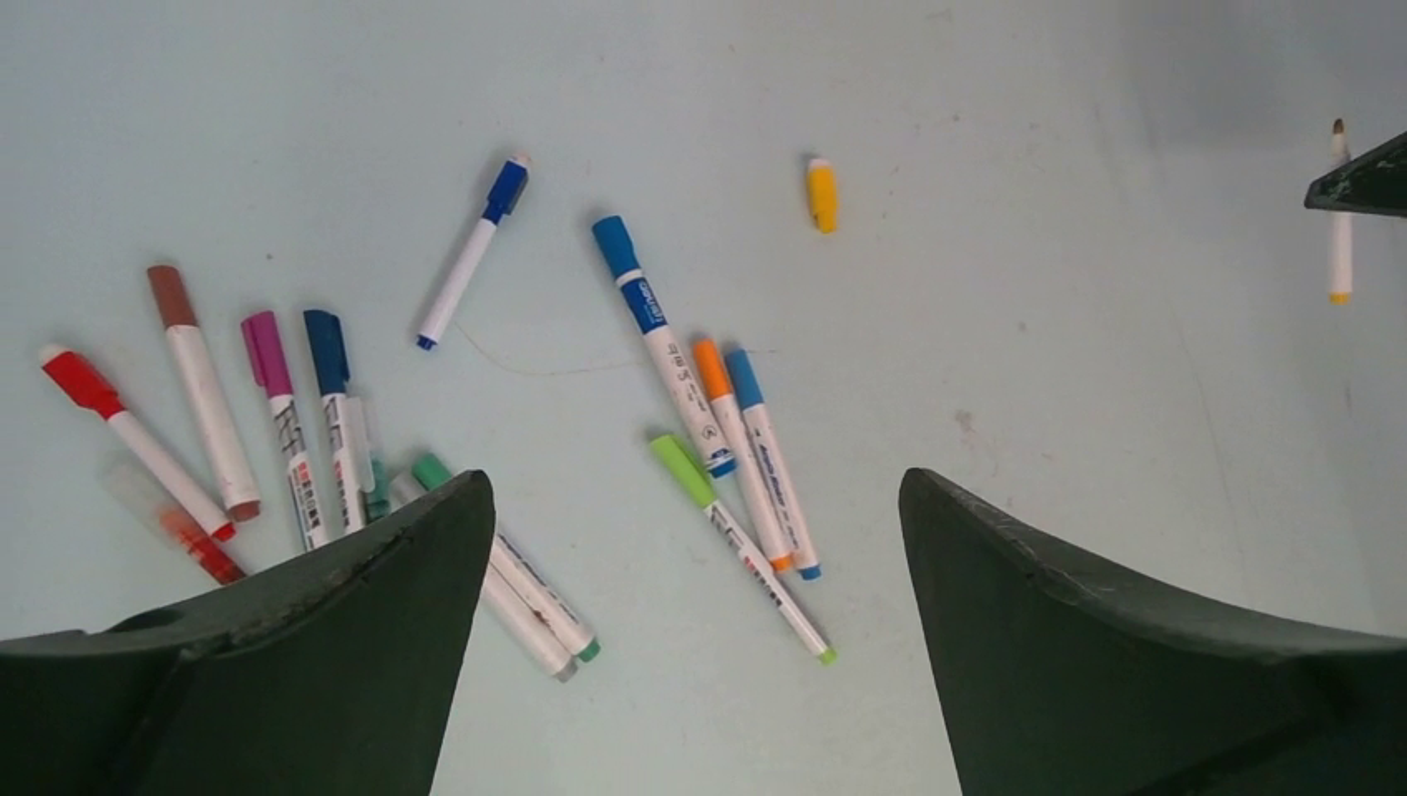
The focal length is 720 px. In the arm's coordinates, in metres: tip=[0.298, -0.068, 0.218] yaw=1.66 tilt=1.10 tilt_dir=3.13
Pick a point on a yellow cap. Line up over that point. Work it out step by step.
Yellow cap: pixel (823, 194)
Going straight down, the gripper lands at: (620, 521)
Offset right in the picture ≈ 0.107 m
Offset up in the picture ≈ 0.179 m
Picture right, in the arm's axes = (cos(yaw), sin(yaw)) = (cos(1.66), sin(1.66)) = (-0.089, 0.996)
Picture up, in the arm's axes = (-sin(yaw), cos(yaw)) = (-0.996, -0.089)
Move = offset right * picture right + offset up * picture up = 0.107 * (-0.089, 0.996) + 0.179 * (-0.996, -0.089) = (-0.188, 0.091) m
New position = tip + move = (0.298, -0.068) + (-0.188, 0.091) = (0.110, 0.023) m
Distance to move = sqrt((-0.188)^2 + 0.091^2) = 0.209 m
Lined up before the move (within 0.02 m)? 0.209 >= 0.02, so no
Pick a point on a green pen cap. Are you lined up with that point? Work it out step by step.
Green pen cap: pixel (671, 455)
Going straight down, the gripper lands at: (620, 521)
Offset right in the picture ≈ 0.024 m
Offset up in the picture ≈ 0.032 m
Picture right, in the arm's axes = (cos(yaw), sin(yaw)) = (cos(1.66), sin(1.66)) = (-0.089, 0.996)
Picture up, in the arm's axes = (-sin(yaw), cos(yaw)) = (-0.996, -0.089)
Move = offset right * picture right + offset up * picture up = 0.024 * (-0.089, 0.996) + 0.032 * (-0.996, -0.089) = (-0.034, 0.021) m
New position = tip + move = (0.298, -0.068) + (-0.034, 0.021) = (0.264, -0.047) m
Distance to move = sqrt((-0.034)^2 + 0.021^2) = 0.040 m
Lined up (within 0.02 m)? 0.040 >= 0.02, so no
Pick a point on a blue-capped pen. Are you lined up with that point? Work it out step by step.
Blue-capped pen: pixel (510, 183)
Going straight down, the gripper lands at: (620, 521)
Offset right in the picture ≈ -0.059 m
Offset up in the picture ≈ 0.166 m
Picture right, in the arm's axes = (cos(yaw), sin(yaw)) = (cos(1.66), sin(1.66)) = (-0.089, 0.996)
Picture up, in the arm's axes = (-sin(yaw), cos(yaw)) = (-0.996, -0.089)
Move = offset right * picture right + offset up * picture up = -0.059 * (-0.089, 0.996) + 0.166 * (-0.996, -0.089) = (-0.160, -0.074) m
New position = tip + move = (0.298, -0.068) + (-0.160, -0.074) = (0.138, -0.142) m
Distance to move = sqrt((-0.160)^2 + (-0.074)^2) = 0.176 m
Lined up (within 0.02 m)? 0.176 >= 0.02, so no
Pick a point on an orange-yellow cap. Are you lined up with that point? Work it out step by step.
Orange-yellow cap: pixel (705, 352)
Going straight down, the gripper lands at: (620, 521)
Offset right in the picture ≈ 0.041 m
Offset up in the picture ≈ 0.085 m
Picture right, in the arm's axes = (cos(yaw), sin(yaw)) = (cos(1.66), sin(1.66)) = (-0.089, 0.996)
Picture up, in the arm's axes = (-sin(yaw), cos(yaw)) = (-0.996, -0.089)
Move = offset right * picture right + offset up * picture up = 0.041 * (-0.089, 0.996) + 0.085 * (-0.996, -0.089) = (-0.088, 0.033) m
New position = tip + move = (0.298, -0.068) + (-0.088, 0.033) = (0.210, -0.035) m
Distance to move = sqrt((-0.088)^2 + 0.033^2) = 0.094 m
Lined up (within 0.02 m)? 0.094 >= 0.02, so no
